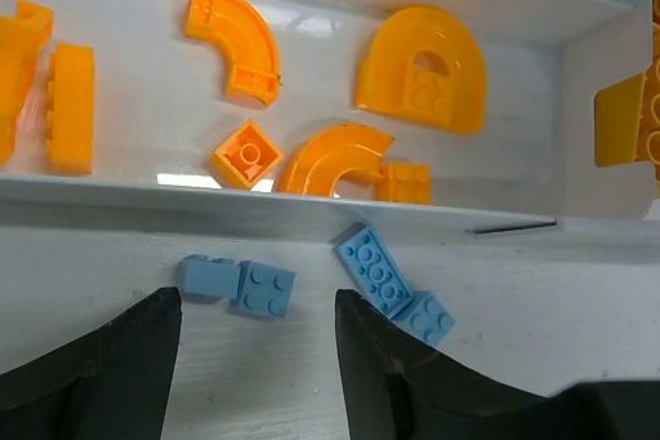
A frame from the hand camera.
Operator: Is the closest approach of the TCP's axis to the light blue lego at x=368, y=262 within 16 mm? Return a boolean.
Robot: false
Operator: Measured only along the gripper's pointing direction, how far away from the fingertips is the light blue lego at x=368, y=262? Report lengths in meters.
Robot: I'd say 0.024 m.
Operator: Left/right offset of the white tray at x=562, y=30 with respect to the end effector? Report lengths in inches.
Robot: Approximately 4.5 in to the right.
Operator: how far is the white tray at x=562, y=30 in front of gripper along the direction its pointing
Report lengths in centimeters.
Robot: That'd be 10.6 cm.
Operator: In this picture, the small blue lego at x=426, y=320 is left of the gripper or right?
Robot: The answer is right.
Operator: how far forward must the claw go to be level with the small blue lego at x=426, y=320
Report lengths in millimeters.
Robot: About 9 mm along the axis.
